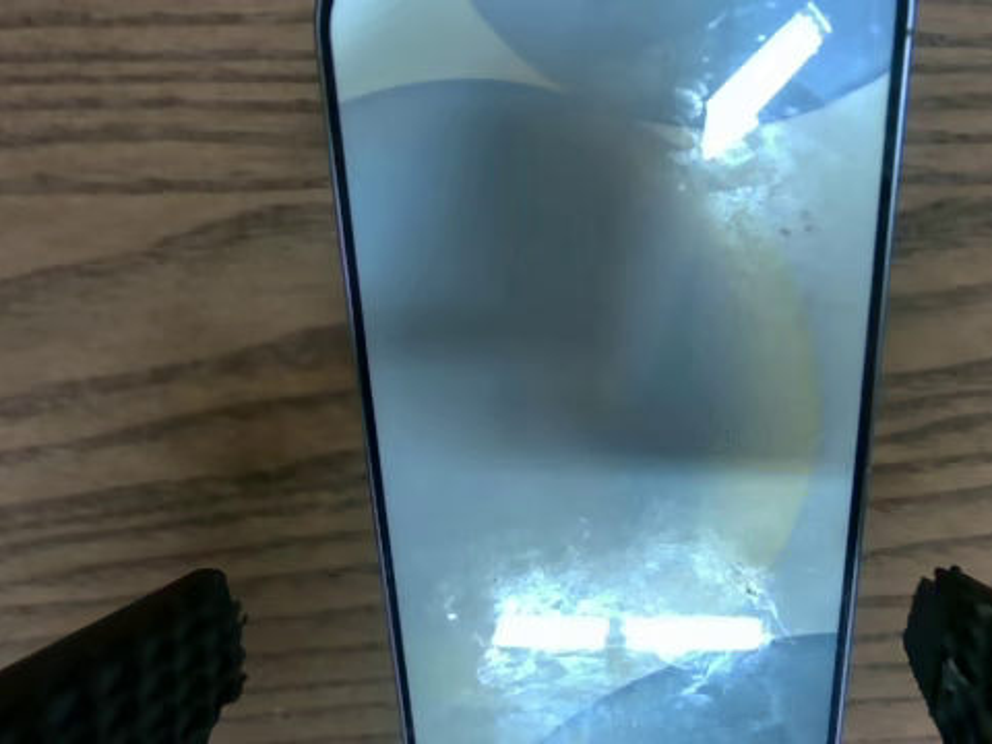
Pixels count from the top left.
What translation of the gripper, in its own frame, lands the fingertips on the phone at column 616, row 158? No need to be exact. In the end effector's own frame, reaching the phone at column 616, row 158 takes a move of 1 cm to the right, 6 cm up and 3 cm forward.
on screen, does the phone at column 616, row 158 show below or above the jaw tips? In the picture, the phone at column 616, row 158 is above the jaw tips.
